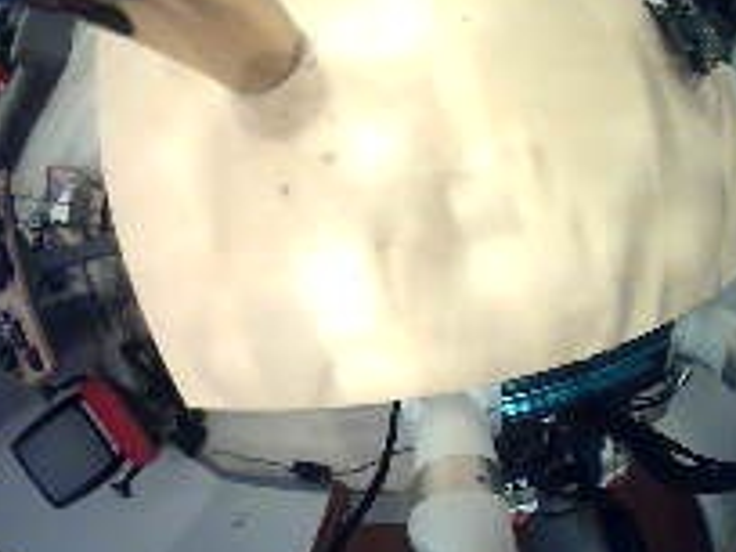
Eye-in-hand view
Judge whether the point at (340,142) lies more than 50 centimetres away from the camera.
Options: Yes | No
No
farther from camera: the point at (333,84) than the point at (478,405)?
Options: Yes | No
No
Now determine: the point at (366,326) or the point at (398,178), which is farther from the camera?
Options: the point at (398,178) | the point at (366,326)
the point at (366,326)
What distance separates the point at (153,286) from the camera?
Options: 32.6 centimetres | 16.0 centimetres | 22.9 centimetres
32.6 centimetres
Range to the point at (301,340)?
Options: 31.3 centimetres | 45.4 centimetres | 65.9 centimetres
31.3 centimetres
